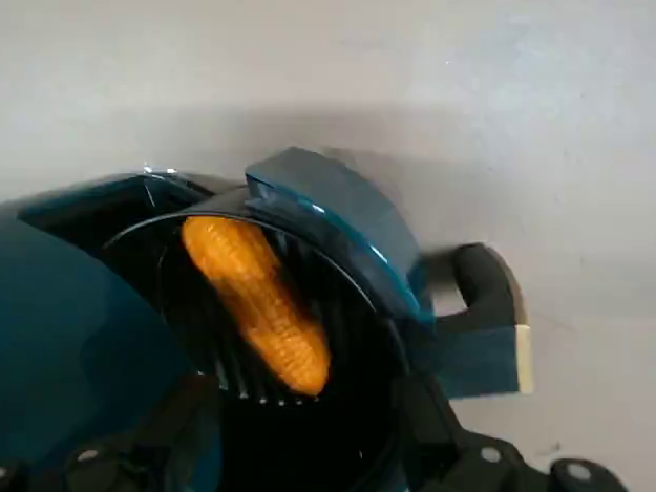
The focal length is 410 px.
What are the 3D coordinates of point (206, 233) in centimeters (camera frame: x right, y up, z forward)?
(-6.6, 0.7, 22.2)

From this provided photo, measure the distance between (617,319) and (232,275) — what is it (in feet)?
0.874

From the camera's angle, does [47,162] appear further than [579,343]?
Yes

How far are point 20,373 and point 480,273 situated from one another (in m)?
0.216

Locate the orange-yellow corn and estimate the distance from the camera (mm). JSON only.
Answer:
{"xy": [256, 300], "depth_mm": 230}

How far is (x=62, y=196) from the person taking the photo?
8.89 inches

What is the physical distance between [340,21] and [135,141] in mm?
174

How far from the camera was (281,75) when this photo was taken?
0.275 meters

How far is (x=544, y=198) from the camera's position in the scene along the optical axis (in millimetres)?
267

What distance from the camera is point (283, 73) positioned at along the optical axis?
27.4 centimetres

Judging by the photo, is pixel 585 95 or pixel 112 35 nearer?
pixel 585 95

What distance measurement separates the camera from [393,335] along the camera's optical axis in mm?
180

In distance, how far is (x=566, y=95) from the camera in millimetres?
246

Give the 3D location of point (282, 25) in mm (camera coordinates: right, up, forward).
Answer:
(-29, 143, 265)

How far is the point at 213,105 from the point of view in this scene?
290 mm

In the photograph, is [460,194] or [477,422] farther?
[477,422]

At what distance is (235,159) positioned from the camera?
0.299m

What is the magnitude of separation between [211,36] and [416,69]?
0.139m
